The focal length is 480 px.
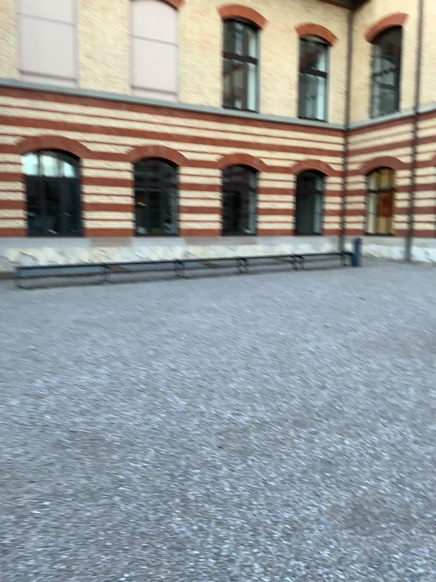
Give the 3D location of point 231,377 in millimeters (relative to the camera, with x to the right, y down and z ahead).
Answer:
(144, 914, 4727)

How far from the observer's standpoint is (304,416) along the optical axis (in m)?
3.81

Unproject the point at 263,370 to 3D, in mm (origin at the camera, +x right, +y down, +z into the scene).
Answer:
(476, 881, 4922)

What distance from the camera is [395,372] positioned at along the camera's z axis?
481 centimetres

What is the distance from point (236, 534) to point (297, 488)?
1.77ft

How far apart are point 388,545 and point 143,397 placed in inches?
94.5

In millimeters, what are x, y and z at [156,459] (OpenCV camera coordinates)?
(-392, 1134, 3117)

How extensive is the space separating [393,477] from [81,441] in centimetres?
207

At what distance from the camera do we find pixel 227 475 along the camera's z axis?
2.92 meters

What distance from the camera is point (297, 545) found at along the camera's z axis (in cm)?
233

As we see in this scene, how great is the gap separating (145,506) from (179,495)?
205 millimetres

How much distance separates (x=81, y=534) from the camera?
238 centimetres

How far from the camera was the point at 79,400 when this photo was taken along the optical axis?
13.5ft

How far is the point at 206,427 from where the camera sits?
142 inches

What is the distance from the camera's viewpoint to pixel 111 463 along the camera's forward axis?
10.0ft

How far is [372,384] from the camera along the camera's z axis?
4.51 meters
